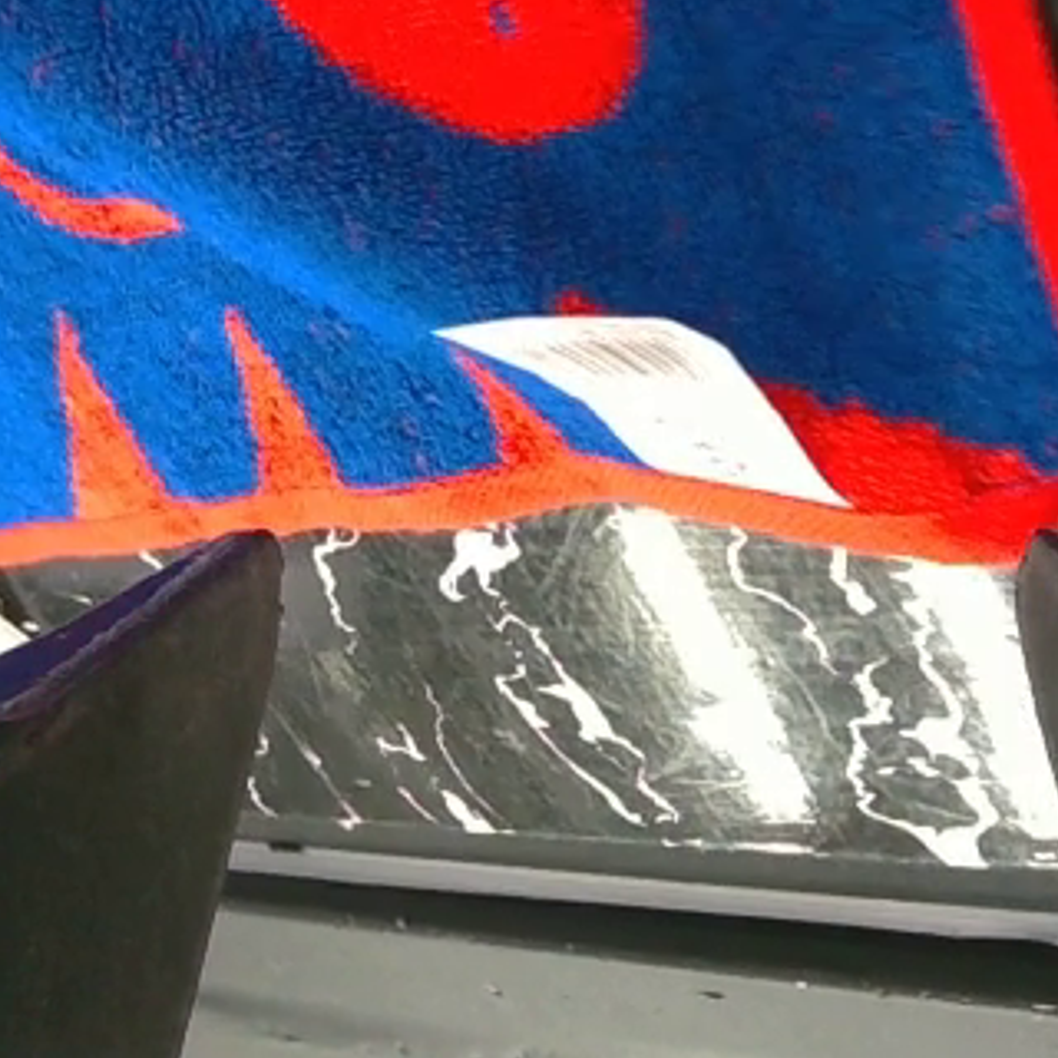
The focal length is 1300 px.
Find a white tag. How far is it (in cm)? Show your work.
Position in the image: (672, 398)
Edge pixels: (547, 318), (844, 504)
Size in the image = sqrt((844 - 547)^2 + (504 - 318)^2) = 350 px
Real size ≈ 4.8 cm
Depth = focal length * real size / size in the image = 1300 * 4.8 / 350 = 17.8 cm
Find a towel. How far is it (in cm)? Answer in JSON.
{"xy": [219, 61], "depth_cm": 16.8}
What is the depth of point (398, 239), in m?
0.173
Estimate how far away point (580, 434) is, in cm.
18.8
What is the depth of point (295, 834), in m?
0.311
